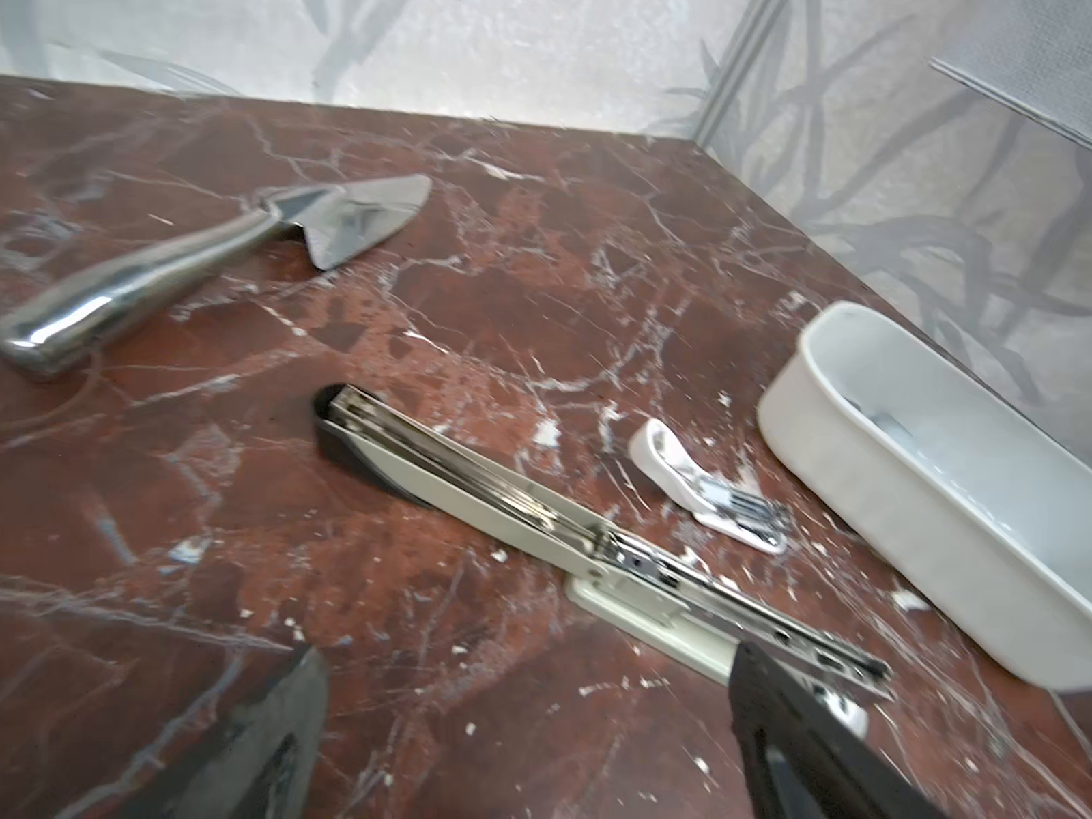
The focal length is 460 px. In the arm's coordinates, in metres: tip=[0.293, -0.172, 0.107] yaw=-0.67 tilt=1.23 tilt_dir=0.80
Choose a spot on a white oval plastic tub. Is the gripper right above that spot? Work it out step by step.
White oval plastic tub: at (985, 473)
Going straight down, the gripper lands at: (439, 756)
Offset right in the image ≈ 0.396 m
Offset up in the image ≈ 0.177 m
Image right, in the arm's axes = (cos(yaw), sin(yaw)) = (cos(-0.67), sin(-0.67)) = (0.784, -0.621)
Image up, in the arm's axes = (-sin(yaw), cos(yaw)) = (0.621, 0.784)
Move = offset right * image right + offset up * image up = 0.396 * (0.784, -0.621) + 0.177 * (0.621, 0.784) = (0.420, -0.107) m
Target = tip + move = (0.293, -0.172) + (0.420, -0.107) = (0.713, -0.279) m
Length of the move = sqrt(0.420^2 + (-0.107)^2) = 0.433 m
Lined up (within 0.02 m)? 0.433 >= 0.02, so no
